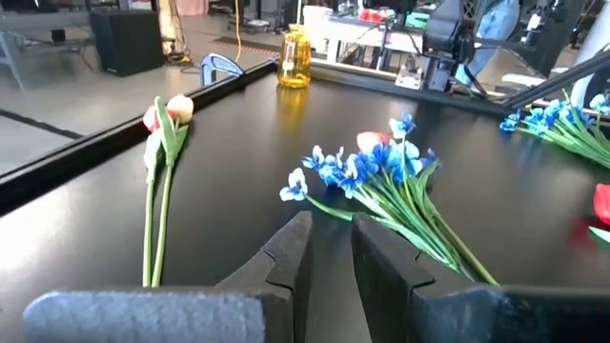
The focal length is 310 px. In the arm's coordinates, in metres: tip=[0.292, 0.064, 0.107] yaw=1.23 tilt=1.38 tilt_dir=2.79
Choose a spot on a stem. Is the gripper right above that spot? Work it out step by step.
Stem: at (159, 255)
Spot straight below the gripper: below the picture
Offset right in the picture ≈ -0.115 m
Offset up in the picture ≈ 0.085 m
Picture right, in the arm's axes = (cos(yaw), sin(yaw)) = (cos(1.23), sin(1.23)) = (0.334, 0.942)
Picture up, in the arm's axes = (-sin(yaw), cos(yaw)) = (-0.942, 0.334)
Move = offset right × picture right + offset up × picture up = -0.115 × (0.334, 0.942) + 0.085 × (-0.942, 0.334) = (-0.118, -0.080) m
New position = tip + move = (0.292, 0.064) + (-0.118, -0.080) = (0.174, -0.016) m
Length of the move = √((-0.118)² + (-0.080)²) = 0.143 m
Lined up (within 0.02 m)? 0.143 ≥ 0.02, so no
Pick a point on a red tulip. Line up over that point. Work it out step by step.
Red tulip: at (365, 139)
Spot straight below the gripper: below the picture
Offset right in the picture ≈ 0.070 m
Offset up in the picture ≈ 0.273 m
Picture right, in the arm's axes = (cos(yaw), sin(yaw)) = (cos(1.23), sin(1.23)) = (0.334, 0.942)
Picture up, in the arm's axes = (-sin(yaw), cos(yaw)) = (-0.942, 0.334)
Move = offset right × picture right + offset up × picture up = 0.070 × (0.334, 0.942) + 0.273 × (-0.942, 0.334) = (-0.234, 0.157) m
New position = tip + move = (0.292, 0.064) + (-0.234, 0.157) = (0.058, 0.221) m
Length of the move = √((-0.234)² + 0.157²) = 0.282 m
Lined up already (within 0.02 m)? 0.282 ≥ 0.02, so no
